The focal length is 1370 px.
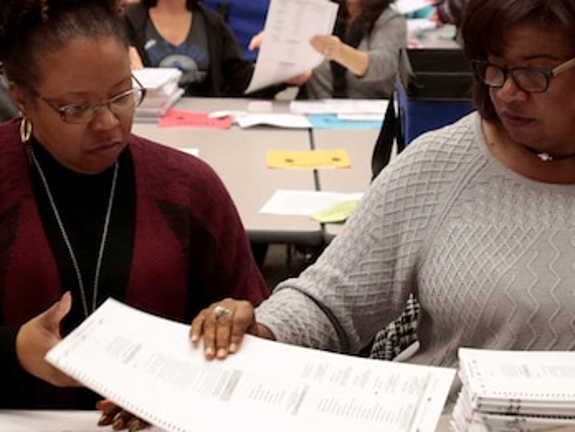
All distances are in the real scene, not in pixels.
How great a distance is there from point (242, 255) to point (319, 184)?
1292 millimetres

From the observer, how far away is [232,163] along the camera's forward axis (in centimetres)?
358

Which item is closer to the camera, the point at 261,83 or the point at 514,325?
the point at 514,325

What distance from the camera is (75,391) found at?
1.97 m

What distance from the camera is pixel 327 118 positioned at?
430 cm

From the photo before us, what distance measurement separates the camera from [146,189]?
2.01 m

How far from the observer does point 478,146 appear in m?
1.96

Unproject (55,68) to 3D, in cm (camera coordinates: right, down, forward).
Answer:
(-32, -20, 188)

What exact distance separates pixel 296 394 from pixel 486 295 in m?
0.37

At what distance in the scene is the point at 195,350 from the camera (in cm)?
168

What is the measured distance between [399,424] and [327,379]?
109 millimetres

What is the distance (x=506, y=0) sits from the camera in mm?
1831

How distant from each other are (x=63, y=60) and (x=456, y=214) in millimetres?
584

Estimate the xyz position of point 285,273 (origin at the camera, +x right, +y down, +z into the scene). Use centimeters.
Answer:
(-1, 21, 506)

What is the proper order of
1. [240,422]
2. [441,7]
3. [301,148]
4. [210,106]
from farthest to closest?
[441,7]
[210,106]
[301,148]
[240,422]

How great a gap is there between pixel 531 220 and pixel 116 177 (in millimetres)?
598

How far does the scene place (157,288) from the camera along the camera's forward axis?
1.99 m

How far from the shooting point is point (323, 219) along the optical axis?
2.94 meters

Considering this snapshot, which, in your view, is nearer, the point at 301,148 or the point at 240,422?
the point at 240,422

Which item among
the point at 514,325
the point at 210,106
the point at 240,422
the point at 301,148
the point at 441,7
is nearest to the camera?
the point at 240,422

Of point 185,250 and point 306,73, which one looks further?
point 306,73

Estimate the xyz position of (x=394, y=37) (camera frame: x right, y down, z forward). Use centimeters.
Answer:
(37, -63, 481)

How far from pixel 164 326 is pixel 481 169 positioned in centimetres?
53
